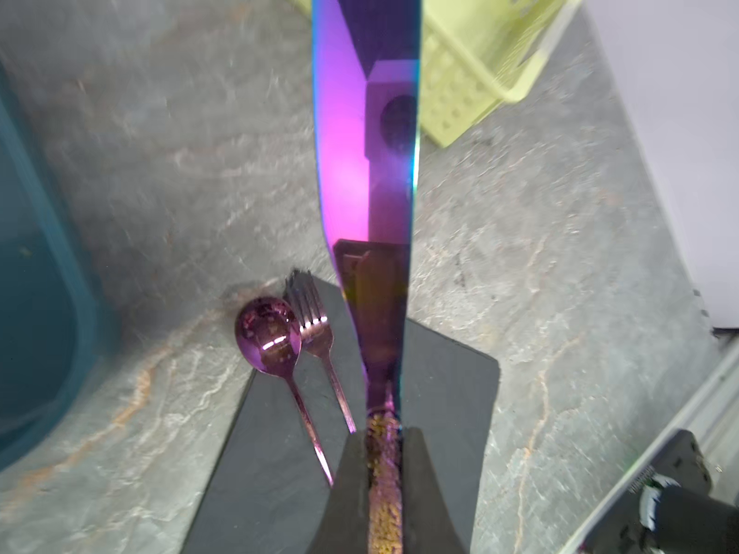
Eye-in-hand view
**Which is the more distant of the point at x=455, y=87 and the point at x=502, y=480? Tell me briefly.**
That would be the point at x=502, y=480.

